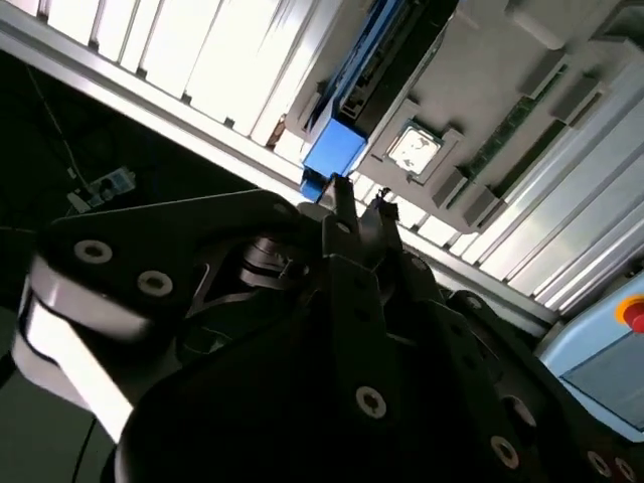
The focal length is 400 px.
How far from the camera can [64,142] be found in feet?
3.900

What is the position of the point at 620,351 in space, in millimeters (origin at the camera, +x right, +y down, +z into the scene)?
(317, 119, 417)

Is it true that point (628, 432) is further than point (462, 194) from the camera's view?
Yes

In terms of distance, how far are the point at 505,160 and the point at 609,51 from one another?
102 mm

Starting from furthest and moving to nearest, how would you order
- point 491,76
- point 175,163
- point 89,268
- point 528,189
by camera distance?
1. point 175,163
2. point 528,189
3. point 491,76
4. point 89,268

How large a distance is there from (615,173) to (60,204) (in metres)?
1.451

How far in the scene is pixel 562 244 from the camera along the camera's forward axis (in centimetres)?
39.4

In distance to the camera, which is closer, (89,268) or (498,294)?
(89,268)

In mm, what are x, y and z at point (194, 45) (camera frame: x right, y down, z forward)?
(-99, -153, 312)

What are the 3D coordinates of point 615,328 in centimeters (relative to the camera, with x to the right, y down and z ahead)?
(30.0, 9.1, 40.0)

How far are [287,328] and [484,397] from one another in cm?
4.1

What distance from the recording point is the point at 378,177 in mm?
355

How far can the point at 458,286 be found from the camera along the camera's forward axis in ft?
1.381

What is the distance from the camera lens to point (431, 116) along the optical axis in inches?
12.84

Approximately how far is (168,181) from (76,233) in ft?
4.152

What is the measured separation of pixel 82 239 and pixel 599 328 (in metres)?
0.473

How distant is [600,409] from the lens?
46.5 centimetres

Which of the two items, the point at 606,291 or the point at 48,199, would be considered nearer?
the point at 606,291

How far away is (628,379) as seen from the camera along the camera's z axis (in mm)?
438

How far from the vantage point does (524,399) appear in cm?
9.6

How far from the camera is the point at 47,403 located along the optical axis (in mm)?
1350

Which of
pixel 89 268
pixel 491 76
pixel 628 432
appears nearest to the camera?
pixel 89 268

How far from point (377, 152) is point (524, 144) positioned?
0.126 metres
